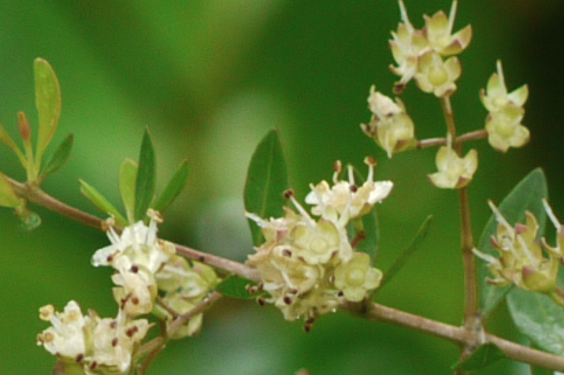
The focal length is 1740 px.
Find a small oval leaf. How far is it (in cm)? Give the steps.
Location: (514, 215)
Opposite edges: (481, 311), (538, 167)
Apparent size = sqrt((538 - 481)**2 + (311 - 167)**2) = 155 px
Actual size ~ 1.9 cm
Depth = focal length * actual size / apparent size = 1740 * 1.9 / 155 = 21.3 cm
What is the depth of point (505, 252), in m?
0.198
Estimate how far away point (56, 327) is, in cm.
19.3
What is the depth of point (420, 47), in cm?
20.1
